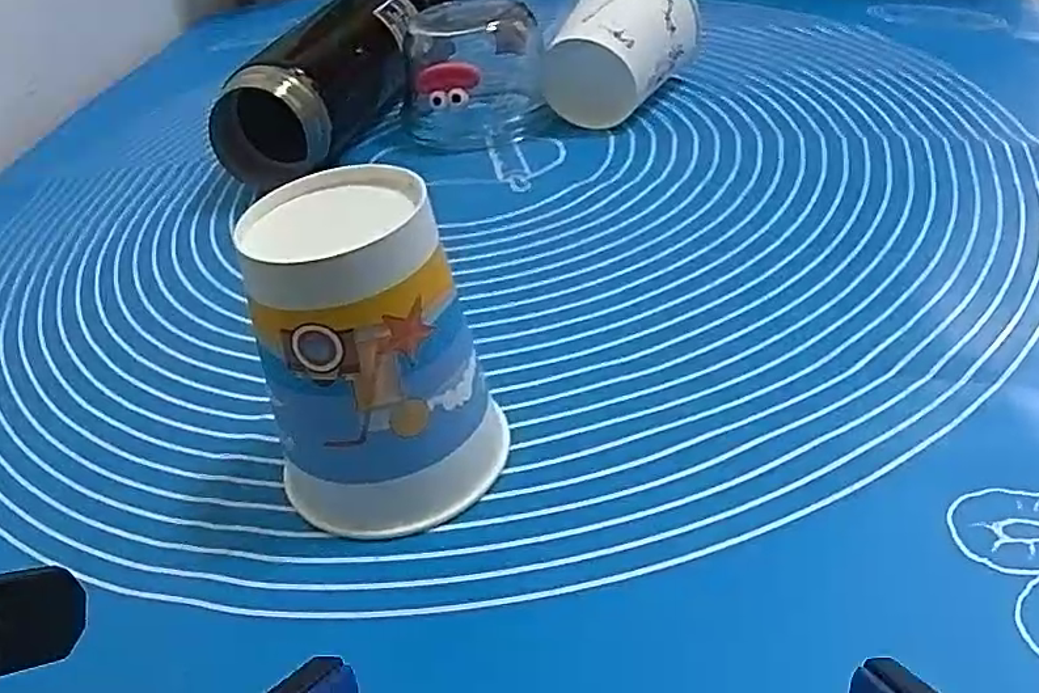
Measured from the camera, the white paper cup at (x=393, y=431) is 9.7 inches away.
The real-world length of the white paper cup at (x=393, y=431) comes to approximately 4.0 inches.
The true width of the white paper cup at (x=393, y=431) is 2.1 inches.
